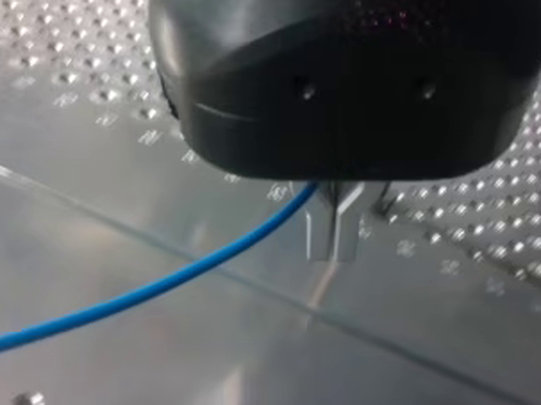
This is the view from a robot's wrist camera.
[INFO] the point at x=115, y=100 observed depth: 0.25 metres.
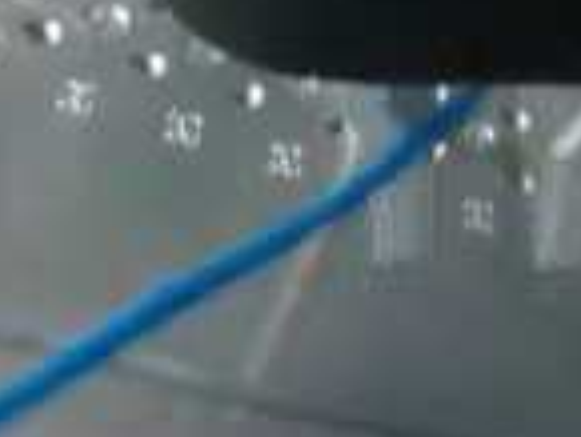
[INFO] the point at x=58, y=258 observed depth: 0.20 metres.
